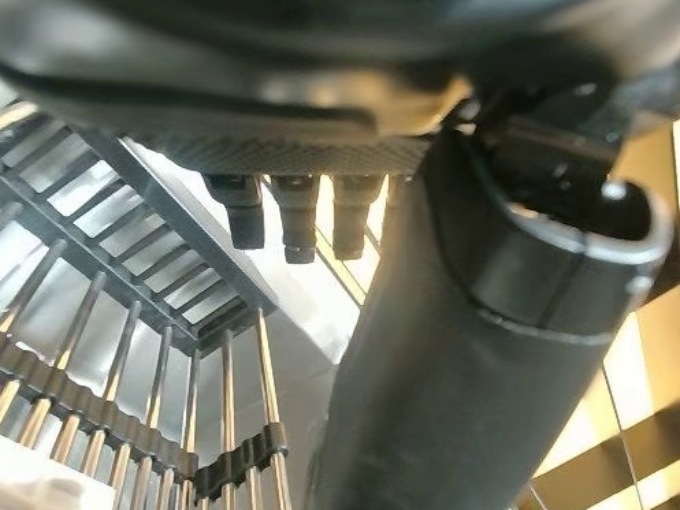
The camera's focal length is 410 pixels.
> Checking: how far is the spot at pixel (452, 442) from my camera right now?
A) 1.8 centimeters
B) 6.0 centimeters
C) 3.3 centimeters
B
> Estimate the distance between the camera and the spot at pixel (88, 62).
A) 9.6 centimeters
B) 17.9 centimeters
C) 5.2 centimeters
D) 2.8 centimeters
C
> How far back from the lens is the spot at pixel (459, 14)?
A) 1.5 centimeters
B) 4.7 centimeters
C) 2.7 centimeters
B
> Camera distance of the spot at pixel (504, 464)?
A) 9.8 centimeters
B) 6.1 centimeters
B
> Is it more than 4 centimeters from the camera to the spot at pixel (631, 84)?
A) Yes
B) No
A
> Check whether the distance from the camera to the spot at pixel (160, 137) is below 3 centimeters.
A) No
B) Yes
A
